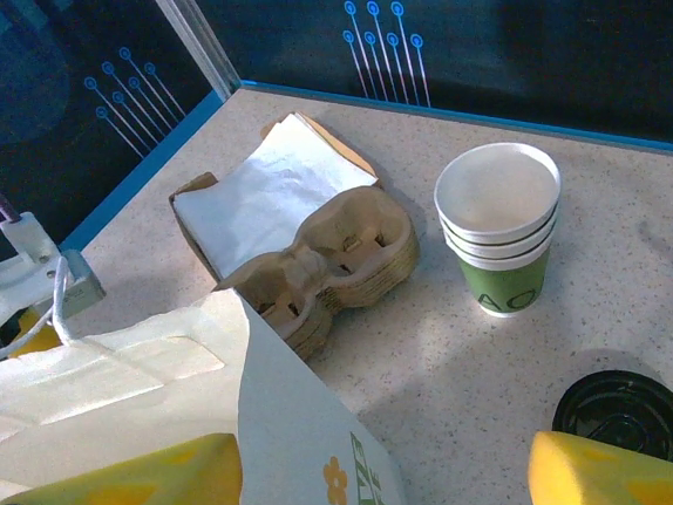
Q1. Along the tool's pointing axis, how far past the tip is the black lid near (621,409)? No need to be exact.
A1. 7 inches

Q2. how far left-right is the black lid near (621,409) relative to the hand
No need to be exact.
A2. right by 7 inches

